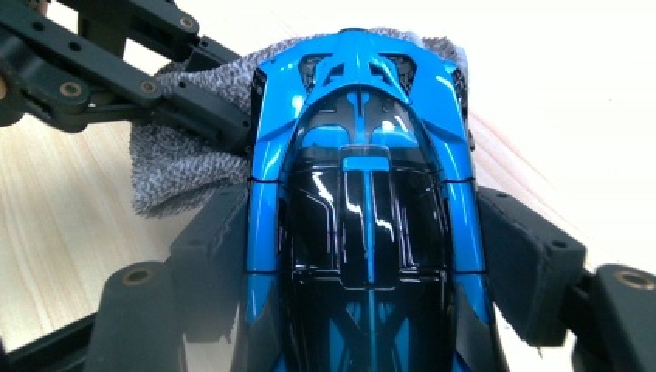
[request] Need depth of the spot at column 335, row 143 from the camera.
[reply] 0.085 metres
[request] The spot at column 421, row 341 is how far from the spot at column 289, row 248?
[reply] 0.037 metres
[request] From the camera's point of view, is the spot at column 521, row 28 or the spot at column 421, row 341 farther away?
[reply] the spot at column 521, row 28
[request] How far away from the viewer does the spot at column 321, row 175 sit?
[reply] 0.082 metres
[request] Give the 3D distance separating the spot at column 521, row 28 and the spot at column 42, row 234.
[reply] 0.377 metres
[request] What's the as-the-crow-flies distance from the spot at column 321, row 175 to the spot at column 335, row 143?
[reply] 0.009 metres
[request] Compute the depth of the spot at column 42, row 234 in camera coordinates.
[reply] 0.215 metres
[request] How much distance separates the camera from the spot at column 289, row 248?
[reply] 0.081 metres
